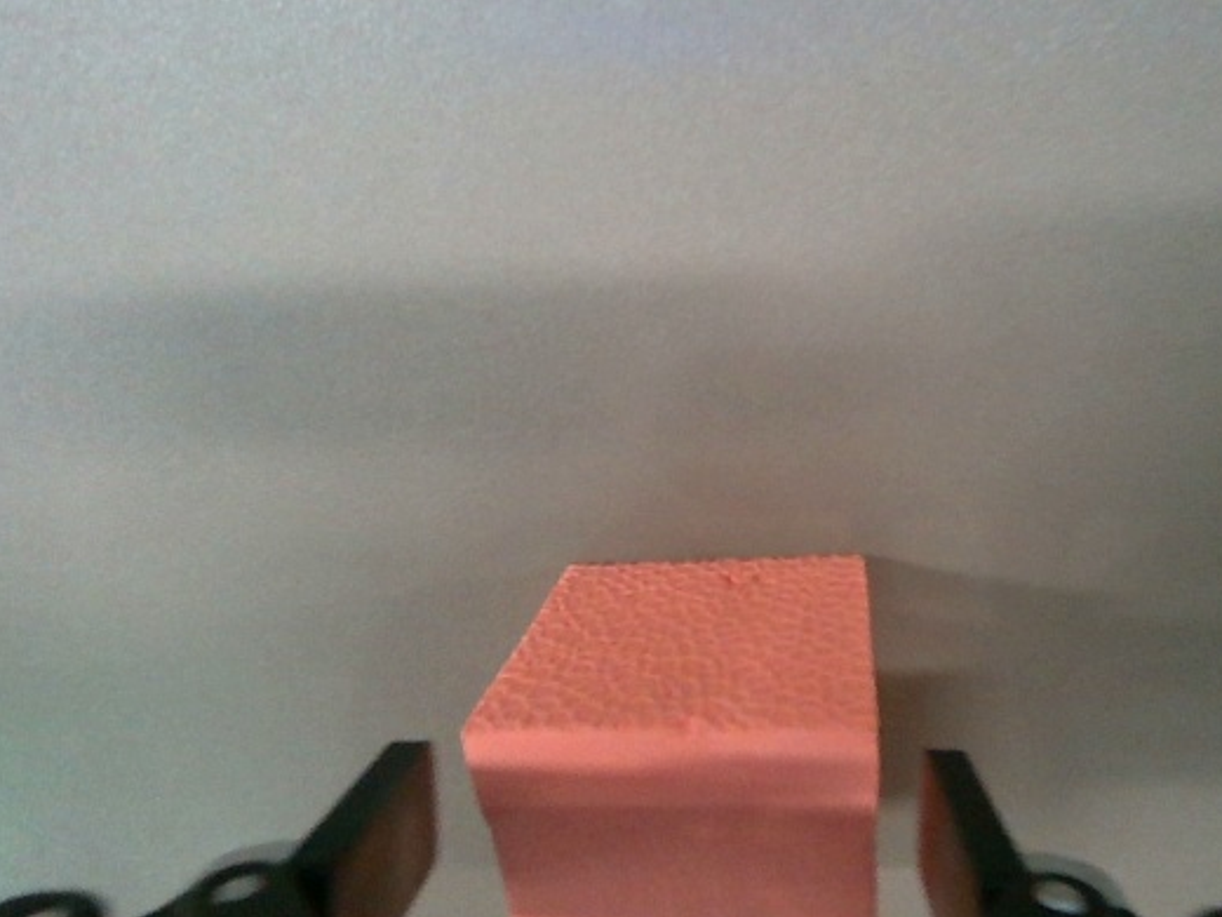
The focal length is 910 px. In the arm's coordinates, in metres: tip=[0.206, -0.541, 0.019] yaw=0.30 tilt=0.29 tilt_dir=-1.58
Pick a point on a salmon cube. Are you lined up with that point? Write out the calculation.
Salmon cube: at (685, 791)
Spot straight below the gripper: (678, 803)
Error right in the image ≈ 0.006 m
Error up in the image ≈ 0.030 m
Image right, in the arm's axes = (cos(yaw), sin(yaw)) = (cos(0.30), sin(0.30)) = (0.955, 0.296)
Image up, in the arm's axes = (-sin(yaw), cos(yaw)) = (-0.296, 0.955)
Move = error right * image right + error up * image up = 0.006 * (0.955, 0.296) + 0.030 * (-0.296, 0.955) = (-0.003, 0.030) m
Goal = tip + move = (0.206, -0.541) + (-0.003, 0.030) = (0.203, -0.511) m
Distance to move = sqrt((-0.003)^2 + 0.030^2) = 0.030 m
Lined up (within 0.02 m)? 0.030 >= 0.02, so no
